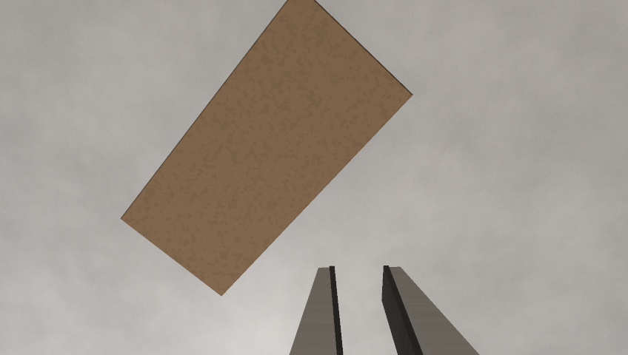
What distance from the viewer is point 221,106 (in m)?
0.171

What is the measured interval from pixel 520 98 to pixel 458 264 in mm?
110

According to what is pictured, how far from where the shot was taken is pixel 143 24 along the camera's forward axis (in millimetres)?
187

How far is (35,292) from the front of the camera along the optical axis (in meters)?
0.242

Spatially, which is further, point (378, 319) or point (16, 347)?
point (16, 347)

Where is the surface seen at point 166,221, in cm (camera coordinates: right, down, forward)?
(-8.8, 2.6, 19.1)

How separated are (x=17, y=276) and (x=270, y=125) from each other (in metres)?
0.232

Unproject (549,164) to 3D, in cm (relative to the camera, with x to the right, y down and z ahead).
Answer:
(14.2, -0.8, 19.4)

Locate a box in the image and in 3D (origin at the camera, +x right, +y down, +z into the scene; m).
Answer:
(266,144), at (-0.026, -0.018, 0.175)

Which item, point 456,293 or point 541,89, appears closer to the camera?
point 541,89

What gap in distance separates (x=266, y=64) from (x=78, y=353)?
0.271 meters

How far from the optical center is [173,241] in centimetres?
19.4

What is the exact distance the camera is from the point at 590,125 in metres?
0.187

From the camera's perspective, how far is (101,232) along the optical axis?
225 millimetres

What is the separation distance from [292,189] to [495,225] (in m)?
0.133

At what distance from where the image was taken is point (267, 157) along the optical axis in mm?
177

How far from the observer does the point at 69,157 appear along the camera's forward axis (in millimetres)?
212

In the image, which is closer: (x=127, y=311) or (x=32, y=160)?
(x=32, y=160)
